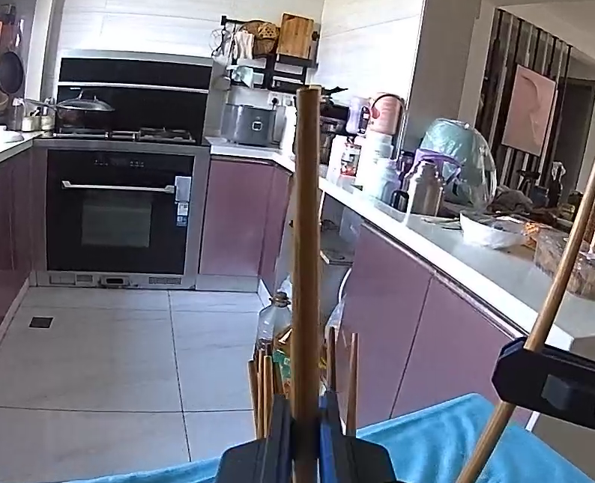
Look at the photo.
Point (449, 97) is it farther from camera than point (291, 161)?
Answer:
No
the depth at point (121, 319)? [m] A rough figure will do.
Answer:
2.0 metres
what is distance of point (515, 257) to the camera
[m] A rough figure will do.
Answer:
1.0 metres
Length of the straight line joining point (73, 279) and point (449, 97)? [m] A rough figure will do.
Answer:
2.0 metres
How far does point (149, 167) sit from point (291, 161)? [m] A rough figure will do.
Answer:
0.7 metres
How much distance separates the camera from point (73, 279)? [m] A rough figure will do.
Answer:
2.2 metres
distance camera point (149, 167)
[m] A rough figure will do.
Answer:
2.2 metres
